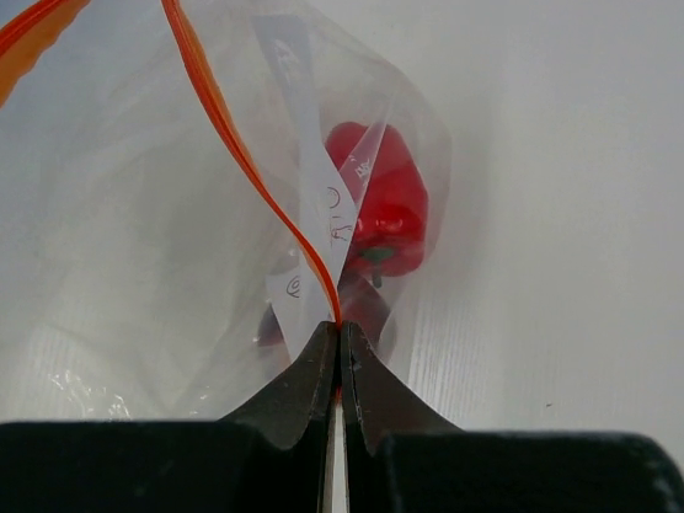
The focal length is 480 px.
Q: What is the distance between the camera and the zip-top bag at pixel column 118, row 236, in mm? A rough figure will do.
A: The photo places the zip-top bag at pixel column 118, row 236 at a depth of 326 mm.
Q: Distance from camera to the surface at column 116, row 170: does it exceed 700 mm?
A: no
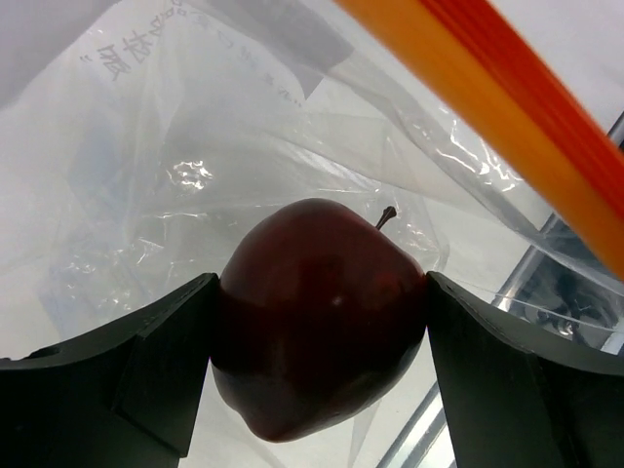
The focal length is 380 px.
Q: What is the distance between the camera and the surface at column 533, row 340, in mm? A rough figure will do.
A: The photo places the surface at column 533, row 340 at a depth of 82 mm.
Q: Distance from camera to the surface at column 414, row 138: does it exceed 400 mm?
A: no
